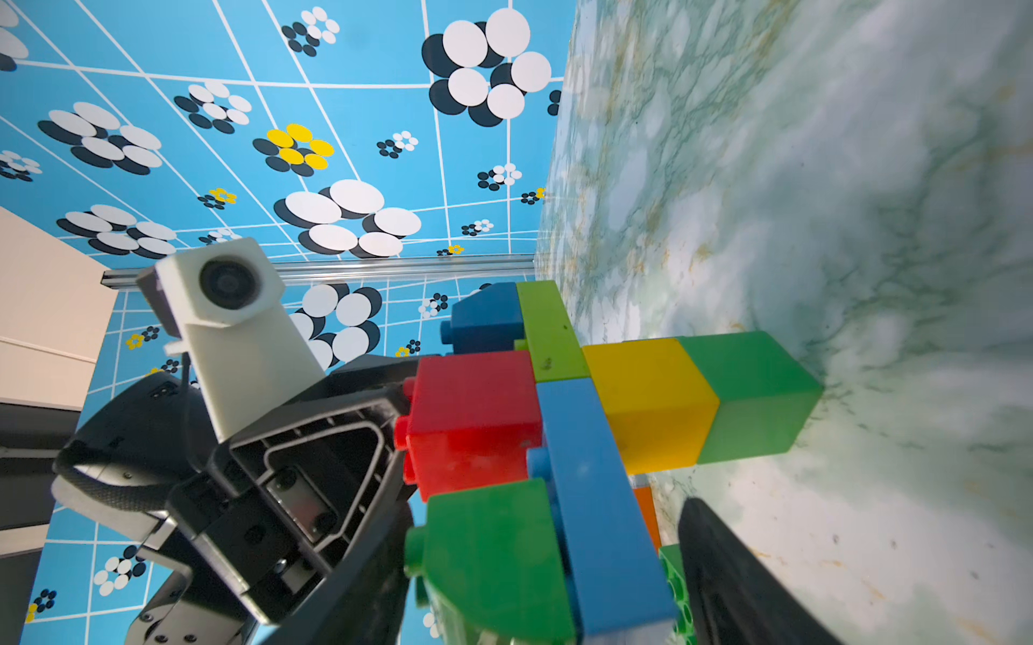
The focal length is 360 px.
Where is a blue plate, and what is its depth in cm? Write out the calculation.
Position in the image: (592, 491)
Opposite edges: (554, 518), (633, 493)
Span in the image = √((633 − 554)² + (518 − 493)²) = 83 px
Actual span ≈ 1.9 cm
Distance = focal length × actual span ÷ span in the image = 360 × 1.9 ÷ 83 = 8.2 cm
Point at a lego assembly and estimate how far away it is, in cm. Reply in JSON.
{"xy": [648, 403], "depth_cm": 11.1}
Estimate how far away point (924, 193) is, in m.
0.09
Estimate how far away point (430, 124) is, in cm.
55.6
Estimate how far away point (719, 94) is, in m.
0.15
